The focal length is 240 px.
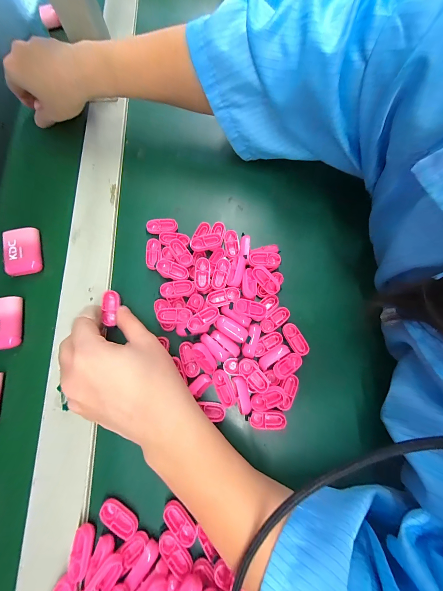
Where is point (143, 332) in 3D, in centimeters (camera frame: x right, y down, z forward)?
(-6.7, 3.2, 21.1)

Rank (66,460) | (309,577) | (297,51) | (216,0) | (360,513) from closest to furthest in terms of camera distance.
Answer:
(309,577) → (360,513) → (297,51) → (66,460) → (216,0)

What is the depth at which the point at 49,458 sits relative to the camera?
0.229 metres

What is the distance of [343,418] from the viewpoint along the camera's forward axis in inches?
9.52

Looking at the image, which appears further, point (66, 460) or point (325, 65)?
point (66, 460)

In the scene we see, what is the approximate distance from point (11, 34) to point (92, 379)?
0.670 metres

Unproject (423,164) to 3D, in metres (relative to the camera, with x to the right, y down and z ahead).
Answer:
(0.125, -0.081, 0.145)

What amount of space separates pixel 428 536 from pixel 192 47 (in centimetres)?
41.8

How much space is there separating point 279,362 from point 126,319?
0.490ft

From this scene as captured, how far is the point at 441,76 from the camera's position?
0.453ft

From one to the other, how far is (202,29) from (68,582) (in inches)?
18.30

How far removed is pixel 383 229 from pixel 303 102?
0.447 ft

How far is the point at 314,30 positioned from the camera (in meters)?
0.172

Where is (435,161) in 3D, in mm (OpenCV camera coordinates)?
(131, -82, 143)

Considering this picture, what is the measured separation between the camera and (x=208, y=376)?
0.237 meters

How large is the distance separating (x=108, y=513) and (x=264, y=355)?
185 millimetres

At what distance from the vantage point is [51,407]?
23.8 centimetres

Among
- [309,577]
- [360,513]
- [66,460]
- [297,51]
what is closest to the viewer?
[309,577]

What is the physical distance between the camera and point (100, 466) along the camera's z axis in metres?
0.228

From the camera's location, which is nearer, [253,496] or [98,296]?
[253,496]

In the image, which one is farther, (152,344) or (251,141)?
(251,141)

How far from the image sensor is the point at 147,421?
0.174 m

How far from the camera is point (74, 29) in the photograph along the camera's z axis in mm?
271
